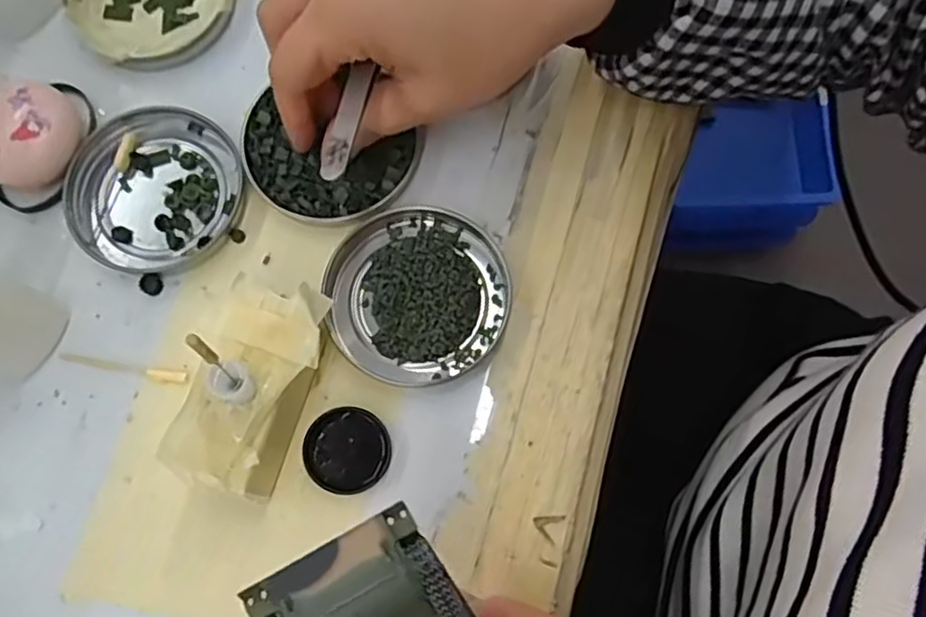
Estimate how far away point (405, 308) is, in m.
0.278
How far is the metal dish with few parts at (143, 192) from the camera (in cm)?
29.8
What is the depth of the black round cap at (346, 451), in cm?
27.2
